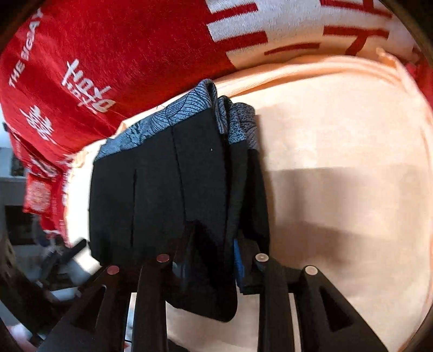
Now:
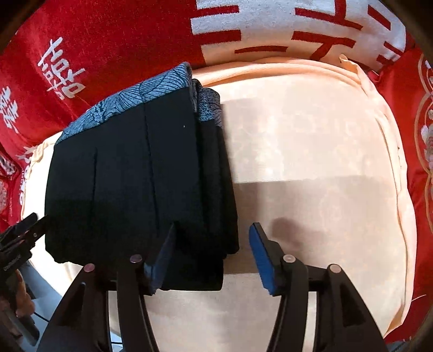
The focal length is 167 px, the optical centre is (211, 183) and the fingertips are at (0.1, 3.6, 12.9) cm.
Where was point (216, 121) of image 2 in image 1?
[250, 142]
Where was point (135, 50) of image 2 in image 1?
[156, 65]
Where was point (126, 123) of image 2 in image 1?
[158, 145]
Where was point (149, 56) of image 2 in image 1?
[172, 70]
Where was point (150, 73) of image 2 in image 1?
[177, 87]
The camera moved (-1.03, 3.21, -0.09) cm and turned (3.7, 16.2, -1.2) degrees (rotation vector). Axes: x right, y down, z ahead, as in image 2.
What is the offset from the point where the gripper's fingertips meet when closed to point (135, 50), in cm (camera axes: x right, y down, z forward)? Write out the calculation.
In image 1: (156, 65)
Lens distortion: too large to triangulate
Depth: about 14.4 cm
Right of the camera: about -9.7 cm
Down from the camera: about -17.0 cm
From the fingertips = (right, down, depth) - fingertips = (-9.7, -17.0, 14.4) - (0.1, 3.6, 12.9) = (-9.8, -20.6, 1.5) cm
Between the fingers? no
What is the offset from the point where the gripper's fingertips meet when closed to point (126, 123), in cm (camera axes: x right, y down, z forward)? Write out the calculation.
In image 1: (158, 145)
Lens distortion: too large to triangulate
Depth: about 13.7 cm
Right of the camera: about -8.1 cm
Down from the camera: about -5.7 cm
From the fingertips = (right, down, depth) - fingertips = (-8.1, -5.7, 13.7) - (0.1, 3.6, 12.9) = (-8.2, -9.3, 0.8) cm
Between the fingers? no
